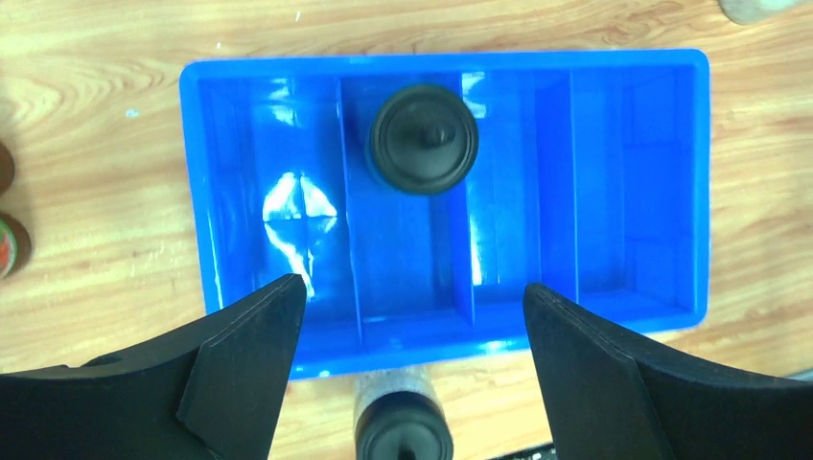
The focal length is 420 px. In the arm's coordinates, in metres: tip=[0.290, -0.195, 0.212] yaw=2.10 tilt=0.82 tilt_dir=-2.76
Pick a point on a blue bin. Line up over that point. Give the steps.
Blue bin: pixel (317, 218)
Where the gripper would land: (378, 241)
Offset right in the image ≈ -0.050 m
Offset up in the image ≈ 0.019 m
Image right, in the arm's axes = (cos(yaw), sin(yaw)) = (cos(2.10), sin(2.10)) = (-0.505, 0.863)
Image up, in the arm's axes = (-sin(yaw), cos(yaw)) = (-0.863, -0.505)
Move = offset right × image right + offset up × image up = -0.050 × (-0.505, 0.863) + 0.019 × (-0.863, -0.505) = (0.009, -0.053) m
Target = tip + move = (0.290, -0.195) + (0.009, -0.053) = (0.299, -0.248) m
Length of the move = √(0.009² + (-0.053)²) = 0.054 m
Already lined up (within 0.02 m)? 0.054 ≥ 0.02, so no
